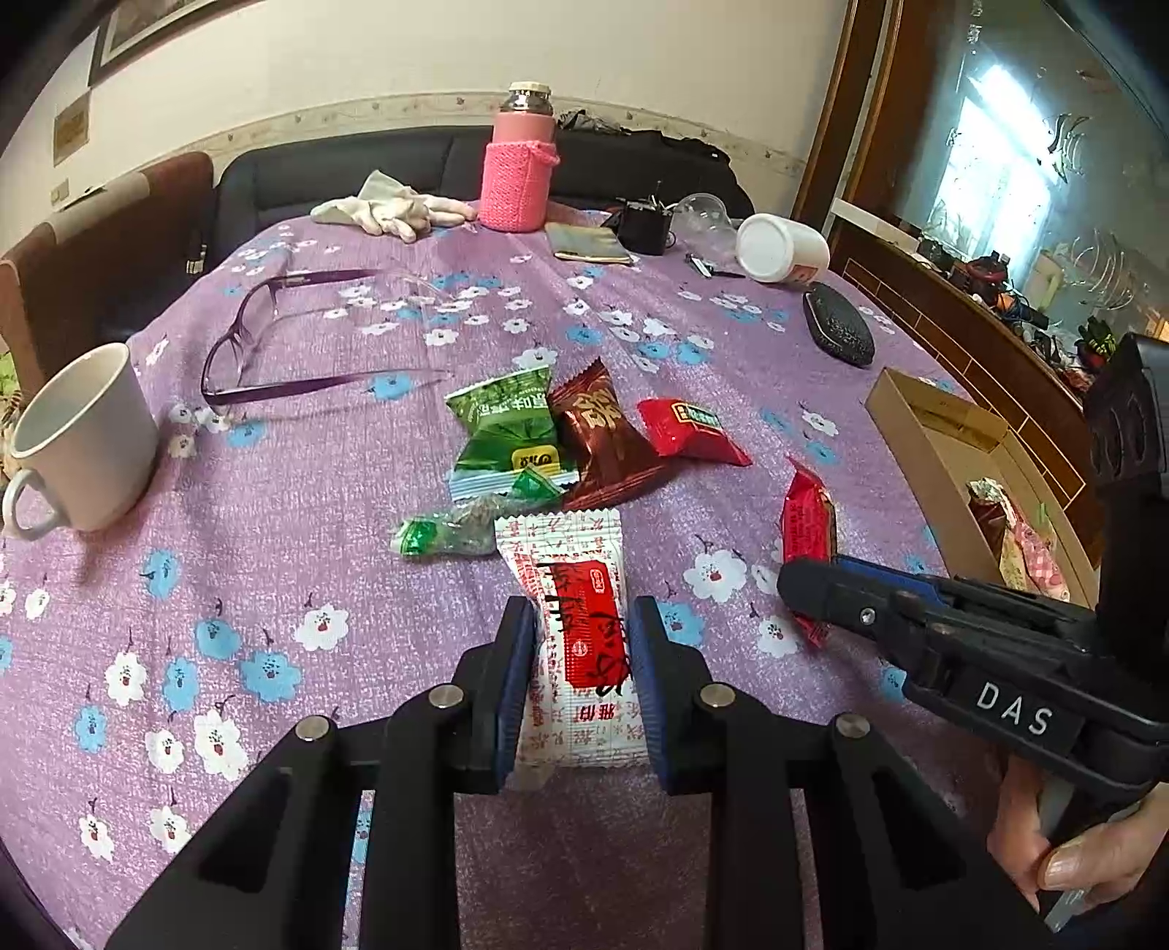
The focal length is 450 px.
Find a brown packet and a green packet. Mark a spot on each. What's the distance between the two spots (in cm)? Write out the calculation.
Brown packet: pixel (619, 463), depth ≈ 19.2 cm
Green packet: pixel (505, 413), depth ≈ 17.9 cm
Difference in the image plane ≈ 5.1 cm
Depth difference = 19.2 - 17.9 = 1.3 cm
Total distance = √(difference in the image plane² + depth difference²) = √(5.1² + 1.3²) = 5.3 cm
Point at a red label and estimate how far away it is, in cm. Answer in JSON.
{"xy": [586, 605], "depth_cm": 11.7}
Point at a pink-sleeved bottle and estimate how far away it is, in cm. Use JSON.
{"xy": [525, 117], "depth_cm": 35.8}
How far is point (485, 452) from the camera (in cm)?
18.0
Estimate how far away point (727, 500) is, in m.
0.21
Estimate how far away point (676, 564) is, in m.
0.18
